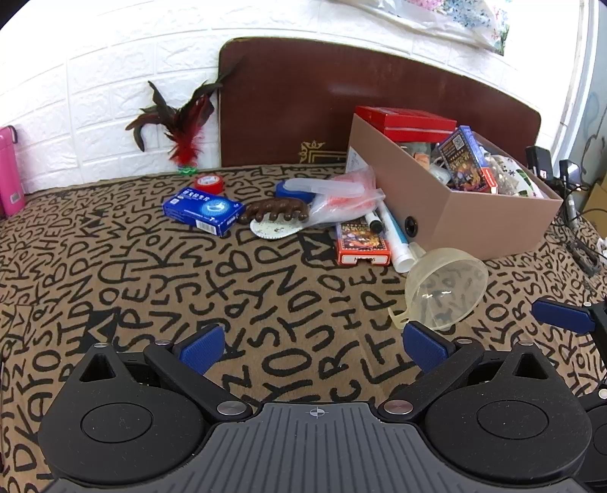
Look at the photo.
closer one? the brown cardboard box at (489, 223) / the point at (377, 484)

The point at (377, 484).

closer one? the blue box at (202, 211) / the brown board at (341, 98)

The blue box.

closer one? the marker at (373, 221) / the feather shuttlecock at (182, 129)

The marker.

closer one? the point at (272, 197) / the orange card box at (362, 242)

The orange card box at (362, 242).

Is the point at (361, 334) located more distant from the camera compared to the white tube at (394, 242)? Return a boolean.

False

